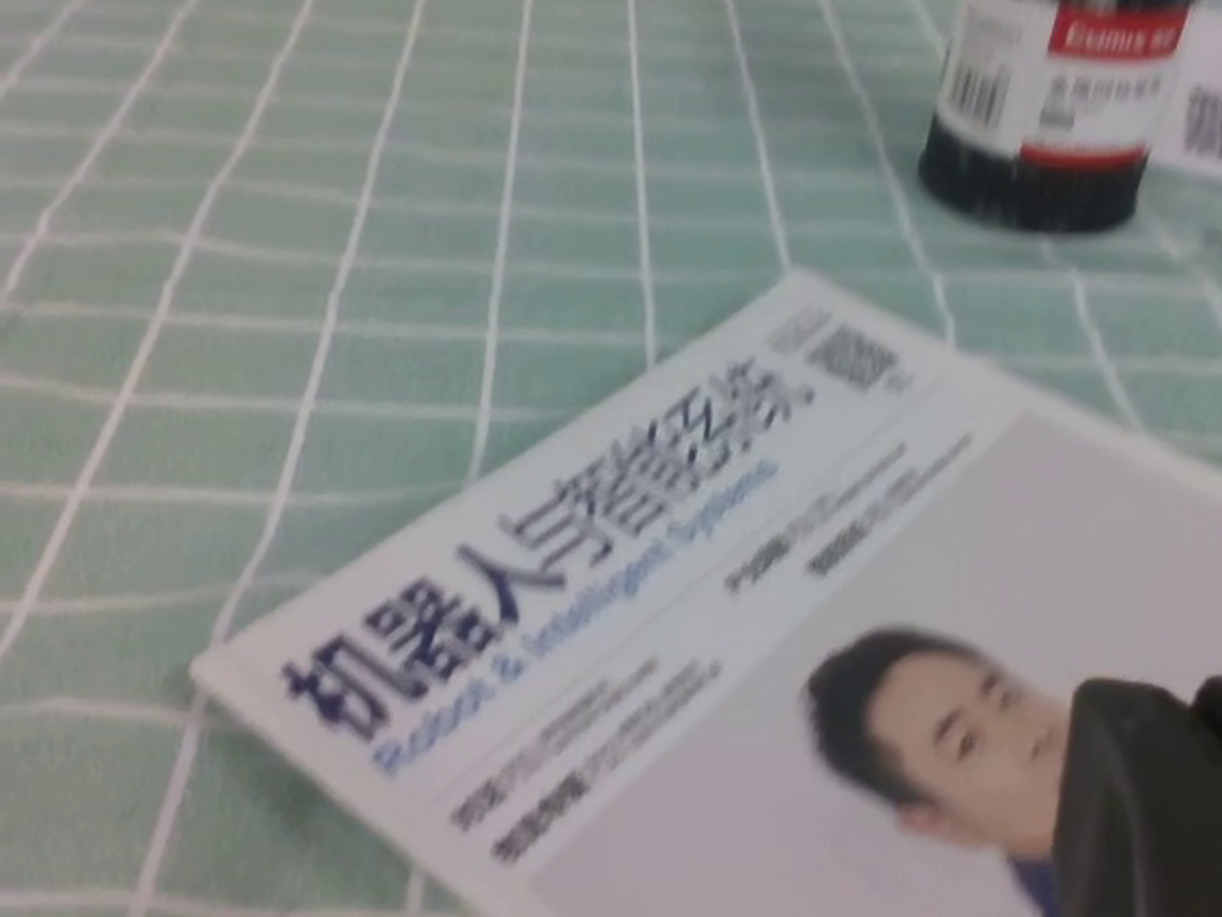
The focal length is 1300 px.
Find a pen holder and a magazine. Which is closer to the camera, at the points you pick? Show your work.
Pen holder: pixel (1055, 100), depth ≈ 45.3 cm
Magazine: pixel (711, 614), depth ≈ 29.1 cm
Depths: 29.1 < 45.3
Answer: magazine
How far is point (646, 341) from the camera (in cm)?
40.3
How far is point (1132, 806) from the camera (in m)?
0.094
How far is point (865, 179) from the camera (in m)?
0.509
